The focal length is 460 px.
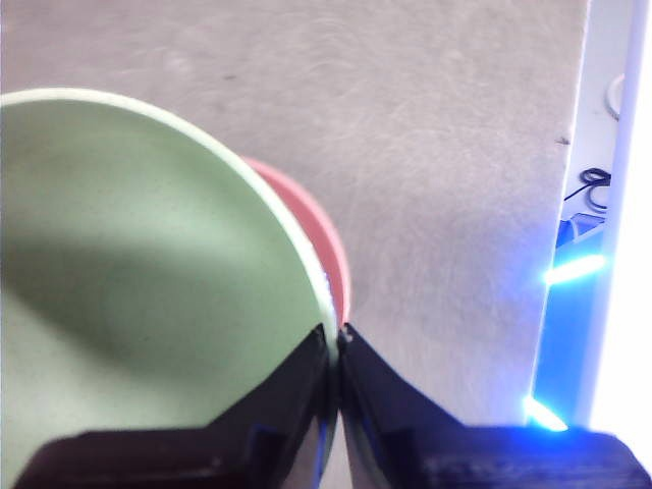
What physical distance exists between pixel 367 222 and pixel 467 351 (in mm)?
116

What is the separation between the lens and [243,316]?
155 millimetres

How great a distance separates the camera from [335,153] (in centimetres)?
34.8

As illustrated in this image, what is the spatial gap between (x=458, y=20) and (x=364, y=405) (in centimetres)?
35.1

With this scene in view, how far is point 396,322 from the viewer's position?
331mm

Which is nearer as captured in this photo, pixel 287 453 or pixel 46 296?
pixel 287 453

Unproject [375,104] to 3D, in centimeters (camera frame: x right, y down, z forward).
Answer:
(3.2, -10.7, 35.2)

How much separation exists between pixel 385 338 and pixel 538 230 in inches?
5.33

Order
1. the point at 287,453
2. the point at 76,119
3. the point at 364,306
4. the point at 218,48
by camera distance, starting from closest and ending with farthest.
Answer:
the point at 287,453
the point at 76,119
the point at 364,306
the point at 218,48

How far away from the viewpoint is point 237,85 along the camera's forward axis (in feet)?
1.175

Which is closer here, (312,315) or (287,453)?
(287,453)

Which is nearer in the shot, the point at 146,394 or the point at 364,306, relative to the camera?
the point at 146,394

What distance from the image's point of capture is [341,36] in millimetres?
360

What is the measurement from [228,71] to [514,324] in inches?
11.21

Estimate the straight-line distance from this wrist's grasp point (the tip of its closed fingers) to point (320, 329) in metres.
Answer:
0.011

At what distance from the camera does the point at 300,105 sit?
354mm

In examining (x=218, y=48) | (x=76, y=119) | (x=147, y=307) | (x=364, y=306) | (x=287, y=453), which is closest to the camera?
(x=287, y=453)

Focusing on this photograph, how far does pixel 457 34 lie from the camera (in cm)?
35.7

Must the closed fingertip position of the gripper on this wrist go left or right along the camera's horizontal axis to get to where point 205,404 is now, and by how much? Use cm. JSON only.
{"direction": "left", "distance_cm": 4.4}

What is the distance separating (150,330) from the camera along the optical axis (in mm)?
164

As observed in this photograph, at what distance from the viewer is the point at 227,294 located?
0.156 meters

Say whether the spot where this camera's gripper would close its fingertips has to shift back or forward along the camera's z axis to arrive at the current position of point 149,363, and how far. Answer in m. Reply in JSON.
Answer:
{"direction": "forward", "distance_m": 0.033}

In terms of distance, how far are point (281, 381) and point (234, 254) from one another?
6.4cm

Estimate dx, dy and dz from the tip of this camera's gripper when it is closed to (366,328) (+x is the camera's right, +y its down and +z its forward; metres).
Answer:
(0.023, 0.033, 0.198)

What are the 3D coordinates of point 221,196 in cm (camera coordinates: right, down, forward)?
(-3.5, -1.5, 14.4)

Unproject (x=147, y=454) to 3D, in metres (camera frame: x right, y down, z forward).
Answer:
(-0.022, 0.024, 0.054)

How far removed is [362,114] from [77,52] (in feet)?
0.755
